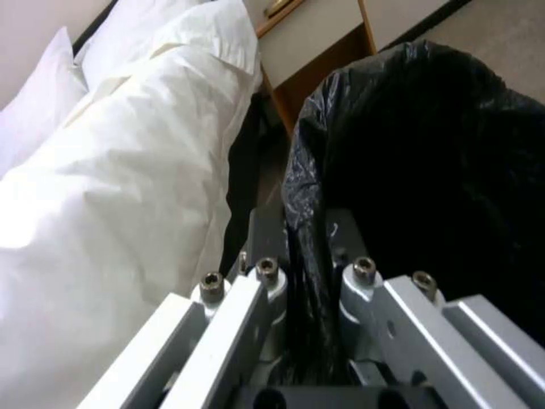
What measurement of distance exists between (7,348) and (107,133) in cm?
22.1

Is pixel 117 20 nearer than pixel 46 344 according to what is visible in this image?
No

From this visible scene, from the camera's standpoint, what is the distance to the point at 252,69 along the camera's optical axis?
32.81 inches

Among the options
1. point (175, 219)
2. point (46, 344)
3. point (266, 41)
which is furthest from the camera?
point (266, 41)

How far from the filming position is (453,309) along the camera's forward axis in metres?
0.08

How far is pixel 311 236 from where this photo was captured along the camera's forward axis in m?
0.11

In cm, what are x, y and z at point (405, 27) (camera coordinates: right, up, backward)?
(64.9, 63.4, -132.6)

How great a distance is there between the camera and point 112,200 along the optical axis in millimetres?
290

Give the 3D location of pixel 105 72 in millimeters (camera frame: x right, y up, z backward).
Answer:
(-717, 420, -1184)

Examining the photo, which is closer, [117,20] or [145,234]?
[145,234]

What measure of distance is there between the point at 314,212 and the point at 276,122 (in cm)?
145.9

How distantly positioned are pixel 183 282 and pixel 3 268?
169mm

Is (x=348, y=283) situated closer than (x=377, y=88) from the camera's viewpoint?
Yes

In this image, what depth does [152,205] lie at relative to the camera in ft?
1.10

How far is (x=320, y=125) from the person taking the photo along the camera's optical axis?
0.14m

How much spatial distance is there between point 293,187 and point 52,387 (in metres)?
0.20

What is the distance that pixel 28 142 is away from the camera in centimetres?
137.4

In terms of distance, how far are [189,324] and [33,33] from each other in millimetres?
1804

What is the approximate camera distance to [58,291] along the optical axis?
21.3 centimetres

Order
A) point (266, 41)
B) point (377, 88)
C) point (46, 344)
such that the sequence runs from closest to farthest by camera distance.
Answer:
point (377, 88) → point (46, 344) → point (266, 41)

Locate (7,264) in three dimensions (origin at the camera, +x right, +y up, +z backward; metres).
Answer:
(-0.196, -0.035, -0.202)

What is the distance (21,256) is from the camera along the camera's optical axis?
0.689 feet

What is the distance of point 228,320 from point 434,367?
0.166 feet
